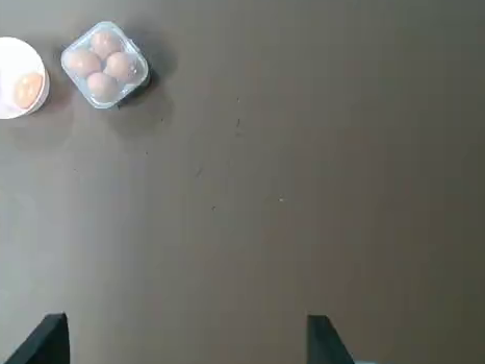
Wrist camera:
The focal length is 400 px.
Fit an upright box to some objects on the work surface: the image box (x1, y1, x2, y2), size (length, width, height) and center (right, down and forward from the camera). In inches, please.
- clear plastic egg carton: [61, 22, 150, 108]; [4.1, 4.0, 2.2]; [-7.8, -6.6, 22.9] in

